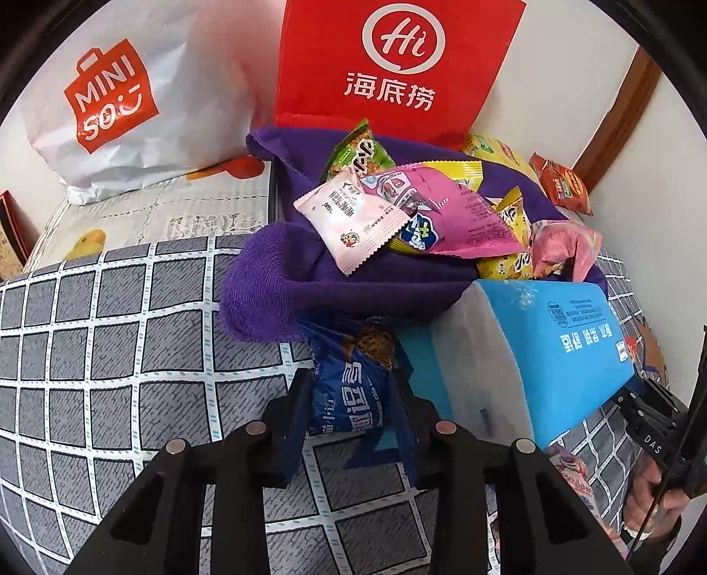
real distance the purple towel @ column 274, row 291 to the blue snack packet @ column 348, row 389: 53 millimeters
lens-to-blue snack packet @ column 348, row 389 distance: 108 millimeters
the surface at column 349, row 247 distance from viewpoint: 161 millimeters
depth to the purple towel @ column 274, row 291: 118 millimeters
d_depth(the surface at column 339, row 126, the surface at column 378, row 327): 105 millimeters
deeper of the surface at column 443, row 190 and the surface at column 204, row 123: the surface at column 204, row 123
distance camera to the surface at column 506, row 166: 291 millimeters
